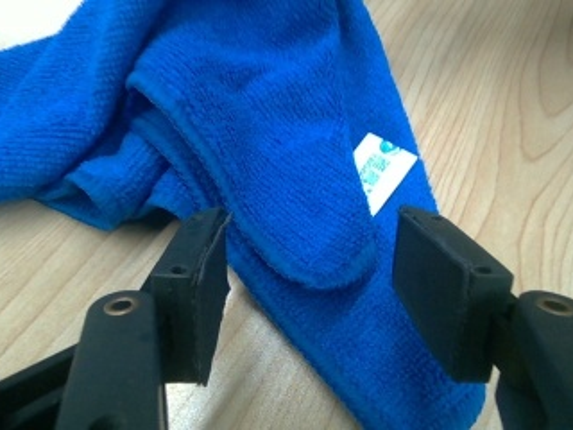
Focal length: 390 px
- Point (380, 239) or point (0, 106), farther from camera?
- Point (0, 106).
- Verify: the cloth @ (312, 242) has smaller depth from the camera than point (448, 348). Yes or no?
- No.
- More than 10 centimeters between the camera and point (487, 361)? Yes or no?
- No.
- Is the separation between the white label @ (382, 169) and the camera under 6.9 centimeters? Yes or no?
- No.
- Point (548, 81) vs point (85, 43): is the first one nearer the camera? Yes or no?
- No.
